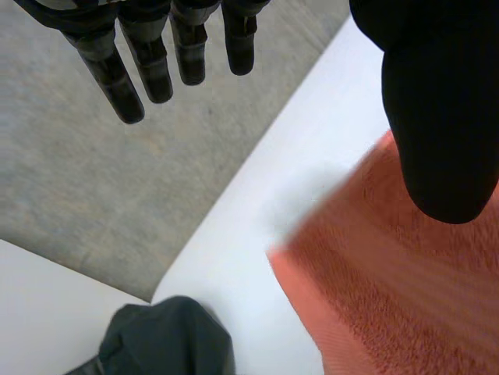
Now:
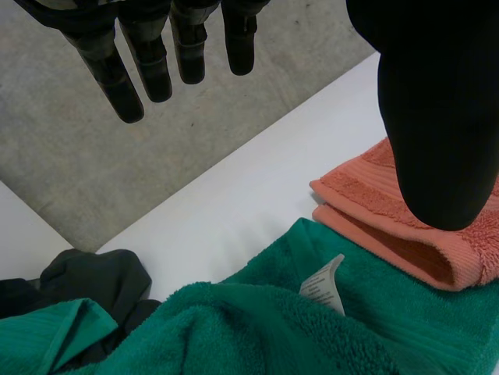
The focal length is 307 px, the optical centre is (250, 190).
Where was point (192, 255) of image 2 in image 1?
[272, 287]
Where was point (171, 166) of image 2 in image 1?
[203, 170]
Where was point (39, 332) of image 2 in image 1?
out of view
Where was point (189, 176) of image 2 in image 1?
[228, 174]
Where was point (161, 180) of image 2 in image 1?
[197, 190]
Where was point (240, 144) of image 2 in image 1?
[274, 115]
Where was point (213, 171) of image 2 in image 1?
[254, 159]
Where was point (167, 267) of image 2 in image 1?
[243, 311]
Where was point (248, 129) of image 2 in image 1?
[278, 94]
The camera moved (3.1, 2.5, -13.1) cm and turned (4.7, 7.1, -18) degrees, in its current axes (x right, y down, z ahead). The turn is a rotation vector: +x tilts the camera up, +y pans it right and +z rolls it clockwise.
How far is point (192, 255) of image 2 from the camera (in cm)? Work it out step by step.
In image 1: (272, 287)
Lens distortion: small
With the camera's turn undone = (272, 287) rotated by (-4.7, -7.1, 18) degrees = (198, 312)
Shift in y = 312 - 255 = 57 px
Pixels from centre = 312 - 190 = 122 px
Depth = (focal length * move down - pixels from centre * move ahead) / shift = (307 * 2.5 - 122 * (-13.1)) / 57 = (767.5 - (-1598.2)) / 57 = 2365.7 / 57 = 41.5 cm
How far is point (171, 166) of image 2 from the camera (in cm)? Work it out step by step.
In image 1: (203, 170)
Lens distortion: small
With the camera's turn undone = (203, 170) rotated by (-4.7, -7.1, 18) degrees = (169, 175)
Shift in y = 175 - 166 = 9 px, too small to triangulate
Depth by eye ≈ 66.6 cm
